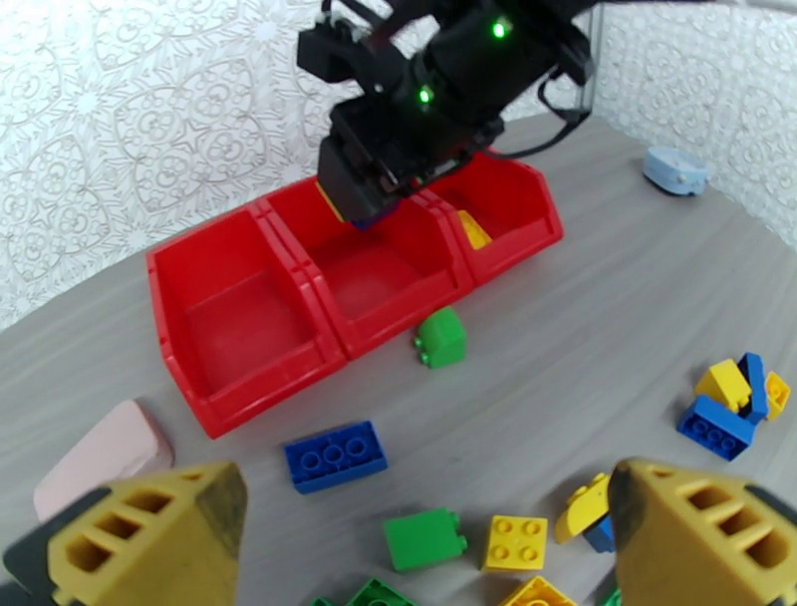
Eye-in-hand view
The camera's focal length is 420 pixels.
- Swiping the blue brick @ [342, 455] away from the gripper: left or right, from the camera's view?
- Left
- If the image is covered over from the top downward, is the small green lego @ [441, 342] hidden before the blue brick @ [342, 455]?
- Yes
